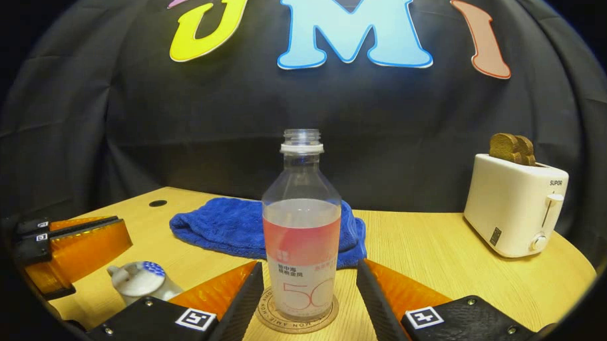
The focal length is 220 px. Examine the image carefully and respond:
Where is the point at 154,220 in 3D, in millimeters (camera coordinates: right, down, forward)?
(-367, 136, 417)

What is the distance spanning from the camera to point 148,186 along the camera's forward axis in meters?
0.683

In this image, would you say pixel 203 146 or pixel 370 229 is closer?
pixel 370 229

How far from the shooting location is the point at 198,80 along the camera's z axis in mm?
528

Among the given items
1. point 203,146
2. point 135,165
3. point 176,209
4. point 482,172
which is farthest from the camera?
point 135,165

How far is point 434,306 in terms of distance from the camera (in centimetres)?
6.8

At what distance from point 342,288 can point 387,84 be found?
0.432 meters

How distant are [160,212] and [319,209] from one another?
0.526m

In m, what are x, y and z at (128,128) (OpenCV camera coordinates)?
(-0.742, -0.206, 0.662)

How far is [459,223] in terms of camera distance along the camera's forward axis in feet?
1.119

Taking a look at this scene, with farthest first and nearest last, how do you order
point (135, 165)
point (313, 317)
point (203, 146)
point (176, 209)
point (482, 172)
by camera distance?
1. point (135, 165)
2. point (203, 146)
3. point (176, 209)
4. point (482, 172)
5. point (313, 317)

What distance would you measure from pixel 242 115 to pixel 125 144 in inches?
25.43

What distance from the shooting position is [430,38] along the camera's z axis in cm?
34.0

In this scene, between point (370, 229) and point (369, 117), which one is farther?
point (369, 117)

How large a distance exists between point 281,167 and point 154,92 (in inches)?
22.33

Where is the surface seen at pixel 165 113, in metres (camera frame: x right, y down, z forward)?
(-0.460, -0.215, 0.581)

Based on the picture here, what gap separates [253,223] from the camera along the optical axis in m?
0.333

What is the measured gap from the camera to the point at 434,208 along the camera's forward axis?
0.416 metres

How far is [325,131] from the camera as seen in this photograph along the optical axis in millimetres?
462

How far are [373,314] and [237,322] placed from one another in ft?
0.243

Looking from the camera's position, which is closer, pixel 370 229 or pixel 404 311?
pixel 404 311

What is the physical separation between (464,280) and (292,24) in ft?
2.213

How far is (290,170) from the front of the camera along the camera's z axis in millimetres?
144
